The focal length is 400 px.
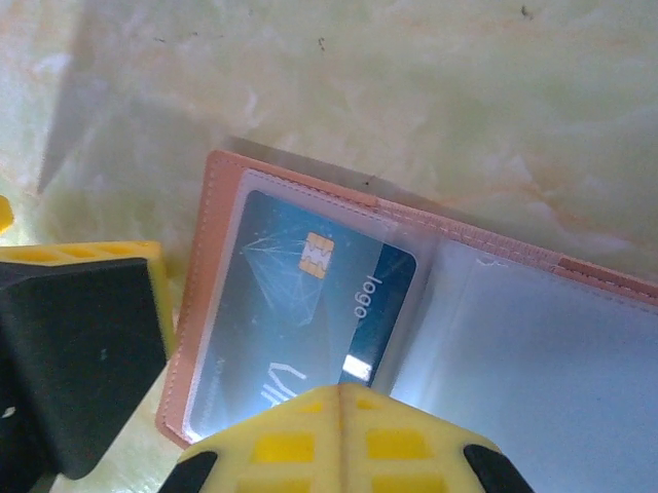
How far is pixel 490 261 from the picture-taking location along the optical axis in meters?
0.10

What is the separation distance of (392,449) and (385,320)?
0.04 meters

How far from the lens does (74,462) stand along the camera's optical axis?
98mm

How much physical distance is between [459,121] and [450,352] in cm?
5.8

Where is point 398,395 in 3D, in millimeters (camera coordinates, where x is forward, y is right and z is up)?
(109, 18, -41)

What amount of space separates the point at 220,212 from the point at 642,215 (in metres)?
0.11

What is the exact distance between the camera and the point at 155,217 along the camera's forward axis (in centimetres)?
14.8

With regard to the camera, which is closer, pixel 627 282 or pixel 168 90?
pixel 627 282

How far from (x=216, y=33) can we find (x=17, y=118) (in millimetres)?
124

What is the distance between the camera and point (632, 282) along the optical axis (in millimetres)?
84

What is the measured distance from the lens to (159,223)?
14.8 centimetres

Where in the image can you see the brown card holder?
(207, 267)

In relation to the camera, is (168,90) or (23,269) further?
(168,90)

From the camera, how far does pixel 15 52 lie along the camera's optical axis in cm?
18.4

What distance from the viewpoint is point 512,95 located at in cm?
9.3

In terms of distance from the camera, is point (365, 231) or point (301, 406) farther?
point (365, 231)

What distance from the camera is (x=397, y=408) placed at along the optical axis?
0.252 feet

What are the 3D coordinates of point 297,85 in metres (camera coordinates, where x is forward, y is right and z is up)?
(0.118, -0.010, 0.048)
